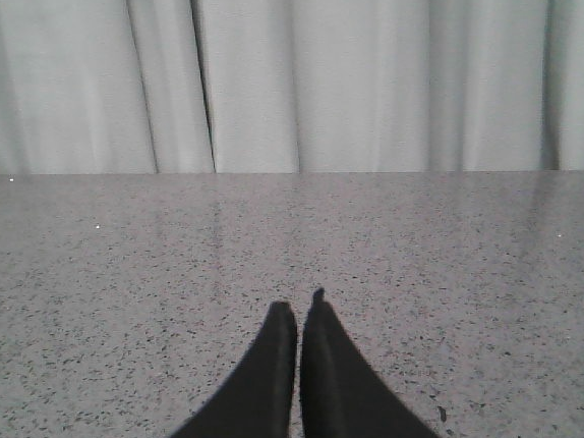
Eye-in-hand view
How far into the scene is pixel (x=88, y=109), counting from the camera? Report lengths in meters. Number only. 0.622
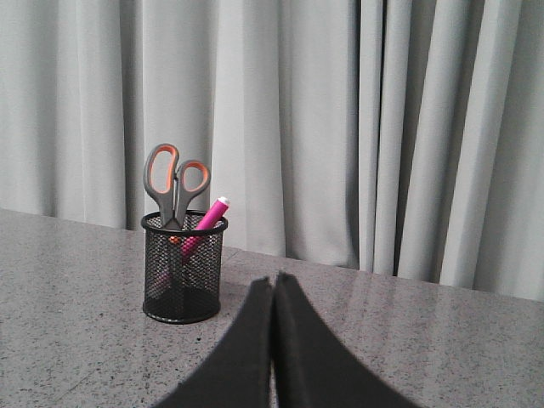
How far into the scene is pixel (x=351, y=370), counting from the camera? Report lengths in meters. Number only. 0.069
